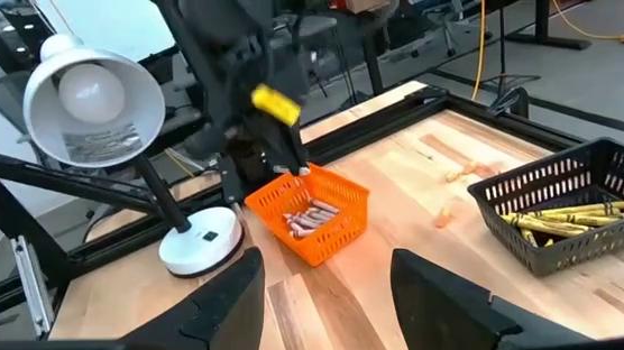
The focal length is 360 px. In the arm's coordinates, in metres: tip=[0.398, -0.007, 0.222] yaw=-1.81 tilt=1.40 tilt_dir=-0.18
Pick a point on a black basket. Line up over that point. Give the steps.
Black basket: pixel (597, 173)
Going straight down, the gripper lands: below the image
Error right in the image ≈ 0.259 m
Error up in the image ≈ 0.264 m
Image right, in the arm's axes = (cos(yaw), sin(yaw)) = (cos(-1.81), sin(-1.81)) = (-0.237, -0.972)
Image up, in the arm's axes = (-sin(yaw), cos(yaw)) = (0.972, -0.237)
Move = error right × image right + error up × image up = 0.259 × (-0.237, -0.972) + 0.264 × (0.972, -0.237) = (0.195, -0.314) m
Goal = tip + move = (0.398, -0.007) + (0.195, -0.314) = (0.593, -0.321) m
Distance to move = √(0.195² + (-0.314)²) = 0.370 m
Lined up before the move (within 0.02 m)? 0.370 ≥ 0.02, so no
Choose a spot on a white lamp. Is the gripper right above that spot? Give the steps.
White lamp: pixel (93, 104)
Going straight down, the gripper lands: below the image
Error right in the image ≈ -0.221 m
Error up in the image ≈ 0.287 m
Image right, in the arm's axes = (cos(yaw), sin(yaw)) = (cos(-1.81), sin(-1.81)) = (-0.237, -0.972)
Image up, in the arm's axes = (-sin(yaw), cos(yaw)) = (0.972, -0.237)
Move = error right × image right + error up × image up = -0.221 × (-0.237, -0.972) + 0.287 × (0.972, -0.237) = (0.331, 0.147) m
Goal = tip + move = (0.398, -0.007) + (0.331, 0.147) = (0.729, 0.140) m
Distance to move = √(0.331² + 0.147²) = 0.362 m
Lined up (within 0.02 m)? 0.362 ≥ 0.02, so no
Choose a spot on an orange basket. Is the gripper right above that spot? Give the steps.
Orange basket: pixel (283, 196)
Going straight down, the gripper lands: below the image
Error right in the image ≈ -0.098 m
Error up in the image ≈ 0.382 m
Image right, in the arm's axes = (cos(yaw), sin(yaw)) = (cos(-1.81), sin(-1.81)) = (-0.237, -0.972)
Image up, in the arm's axes = (-sin(yaw), cos(yaw)) = (0.972, -0.237)
Move = error right × image right + error up × image up = -0.098 × (-0.237, -0.972) + 0.382 × (0.972, -0.237) = (0.395, 0.005) m
Goal = tip + move = (0.398, -0.007) + (0.395, 0.005) = (0.793, -0.002) m
Distance to move = √(0.395² + 0.005²) = 0.395 m
Lined up (within 0.02 m)? 0.395 ≥ 0.02, so no
